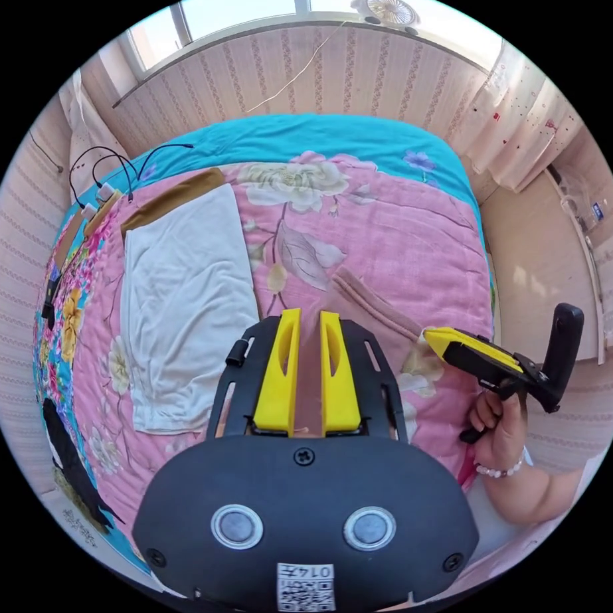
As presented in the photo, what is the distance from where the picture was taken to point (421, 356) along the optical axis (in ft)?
0.64

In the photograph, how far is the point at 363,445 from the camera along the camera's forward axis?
0.05m

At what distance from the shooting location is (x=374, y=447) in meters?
0.05

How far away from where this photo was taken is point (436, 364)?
7.45 inches

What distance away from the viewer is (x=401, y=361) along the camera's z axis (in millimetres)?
199

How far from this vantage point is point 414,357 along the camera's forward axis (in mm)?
197

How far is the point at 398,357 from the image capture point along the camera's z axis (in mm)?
200
